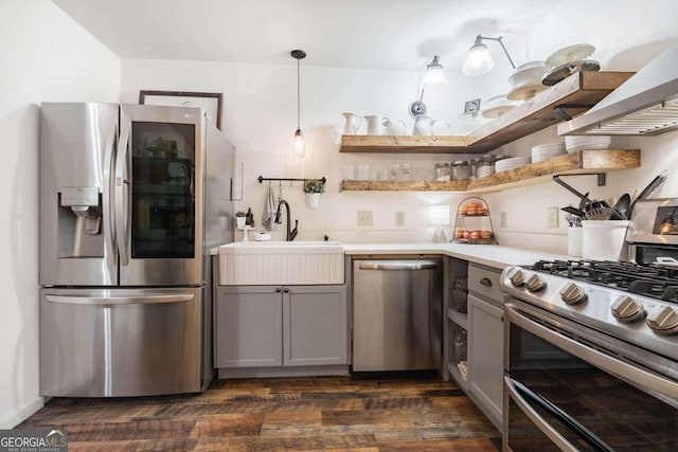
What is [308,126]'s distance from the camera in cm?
288

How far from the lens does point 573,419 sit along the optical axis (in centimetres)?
106

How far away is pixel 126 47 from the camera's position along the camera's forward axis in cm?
260

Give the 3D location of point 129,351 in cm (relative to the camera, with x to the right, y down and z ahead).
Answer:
(-120, 72, 199)

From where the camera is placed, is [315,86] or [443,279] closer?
[443,279]

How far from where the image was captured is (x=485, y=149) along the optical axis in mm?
2816

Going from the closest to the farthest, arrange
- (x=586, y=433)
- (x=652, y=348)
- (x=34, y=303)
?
(x=652, y=348) → (x=586, y=433) → (x=34, y=303)

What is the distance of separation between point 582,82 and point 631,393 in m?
1.22

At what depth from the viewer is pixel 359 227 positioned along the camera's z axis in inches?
114

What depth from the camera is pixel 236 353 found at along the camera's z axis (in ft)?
7.33

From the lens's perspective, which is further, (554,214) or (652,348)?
(554,214)

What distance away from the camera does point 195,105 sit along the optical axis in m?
2.79

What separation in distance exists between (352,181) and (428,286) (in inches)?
38.4

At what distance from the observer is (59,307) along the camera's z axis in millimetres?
1961

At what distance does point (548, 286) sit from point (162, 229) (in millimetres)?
1945

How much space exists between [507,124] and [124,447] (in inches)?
103

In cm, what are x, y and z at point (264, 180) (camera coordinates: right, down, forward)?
(-61, -37, 284)

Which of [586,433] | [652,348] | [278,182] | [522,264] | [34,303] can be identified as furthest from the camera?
[278,182]

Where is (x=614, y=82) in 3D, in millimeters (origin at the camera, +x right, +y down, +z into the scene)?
(1155, -603, 1453)

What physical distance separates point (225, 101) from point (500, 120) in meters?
2.08

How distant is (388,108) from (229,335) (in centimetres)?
216

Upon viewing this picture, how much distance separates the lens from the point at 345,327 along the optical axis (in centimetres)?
228
